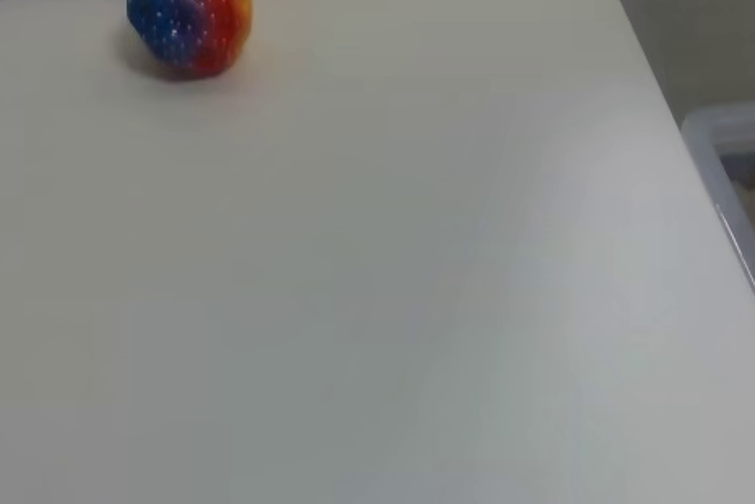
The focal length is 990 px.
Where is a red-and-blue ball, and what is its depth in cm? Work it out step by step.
Location: (190, 28)
Endpoints: (138, 34), (249, 34)
Apparent size = 249 - 138 = 111 px
Physical size ≈ 5.7 cm
Distance from the camera = focal length * physical size / apparent size = 990 * 5.7 / 111 = 50.8 cm
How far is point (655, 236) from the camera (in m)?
0.516
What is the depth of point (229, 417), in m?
0.439
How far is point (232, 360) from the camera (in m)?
0.457
